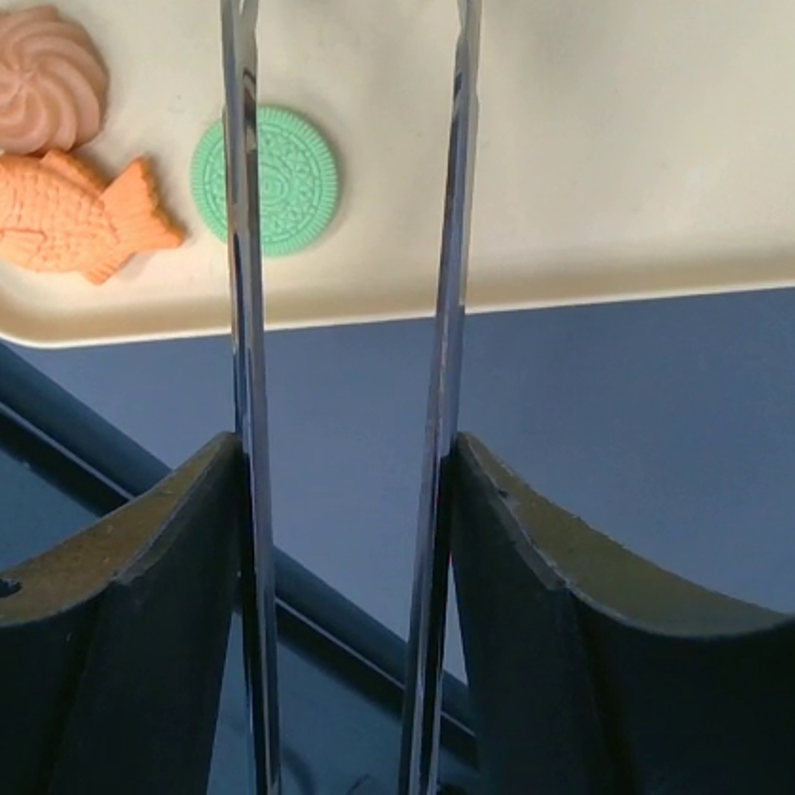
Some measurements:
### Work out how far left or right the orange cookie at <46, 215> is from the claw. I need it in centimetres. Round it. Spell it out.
left: nine centimetres

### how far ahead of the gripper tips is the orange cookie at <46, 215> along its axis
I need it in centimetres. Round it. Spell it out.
nine centimetres

